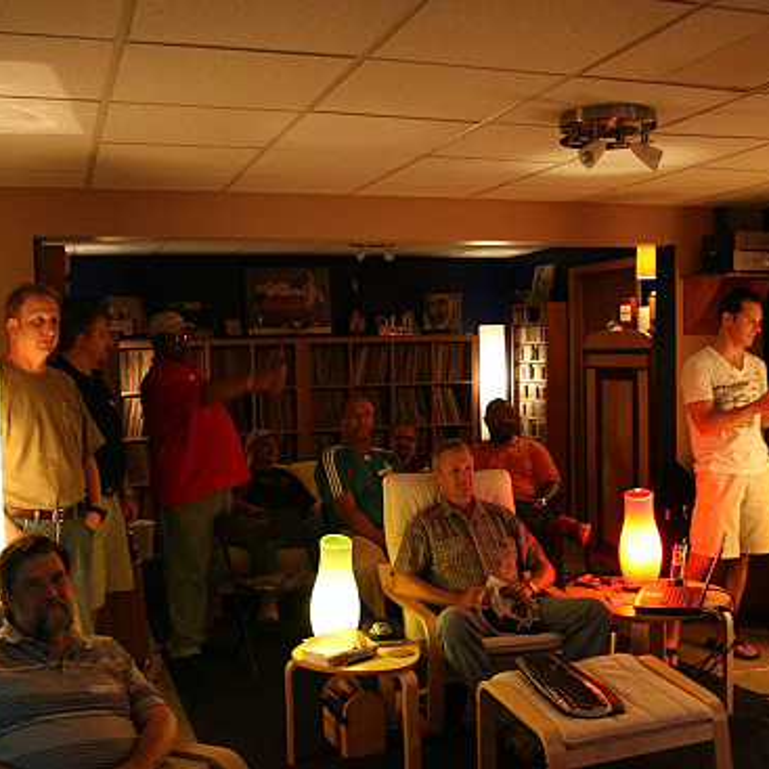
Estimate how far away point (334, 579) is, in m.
3.89
